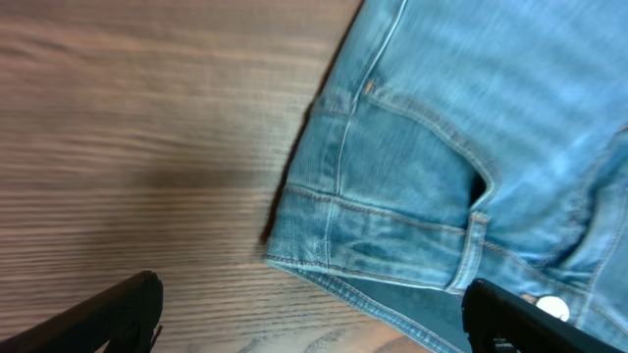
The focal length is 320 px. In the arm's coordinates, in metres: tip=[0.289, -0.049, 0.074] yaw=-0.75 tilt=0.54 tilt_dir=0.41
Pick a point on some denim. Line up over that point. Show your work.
Denim: pixel (456, 184)
Spot straight below the gripper: (279, 245)
Offset right in the image ≈ 0.107 m
Offset up in the image ≈ 0.033 m
Image right, in the arm's axes = (cos(yaw), sin(yaw)) = (cos(-0.75), sin(-0.75)) = (0.732, -0.682)
Image up, in the arm's axes = (-sin(yaw), cos(yaw)) = (0.682, 0.732)
Move = offset right × image right + offset up × image up = 0.107 × (0.732, -0.682) + 0.033 × (0.682, 0.732) = (0.101, -0.049) m
Goal = tip + move = (0.289, -0.049) + (0.101, -0.049) = (0.390, -0.098) m
Distance to move = √(0.101² + (-0.049)²) = 0.112 m
Lined up before moving (within 0.02 m)? 0.112 ≥ 0.02, so no
